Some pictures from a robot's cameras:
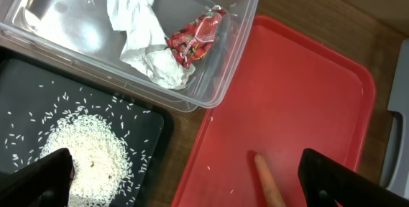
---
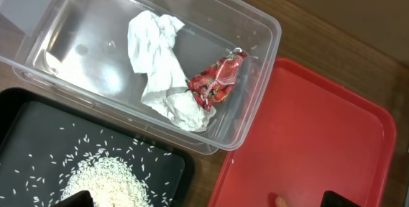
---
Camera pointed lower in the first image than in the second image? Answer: Yes.
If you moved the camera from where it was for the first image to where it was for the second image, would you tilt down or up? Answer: Up.
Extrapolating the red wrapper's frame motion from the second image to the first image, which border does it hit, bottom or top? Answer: Top.
